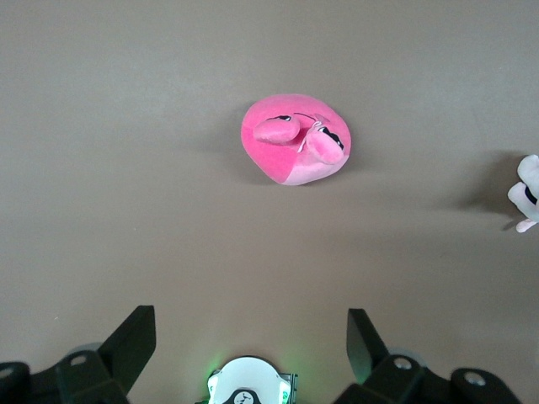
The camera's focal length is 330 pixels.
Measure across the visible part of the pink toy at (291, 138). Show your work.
Physical span: about 15.9 cm
Edge pixels: (247, 152), (343, 122)
Span in pixels = sqrt((343 - 247)^2 + (152 - 122)^2) = 101 px
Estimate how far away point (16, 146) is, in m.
0.626
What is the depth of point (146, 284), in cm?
67.3
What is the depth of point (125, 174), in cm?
62.6
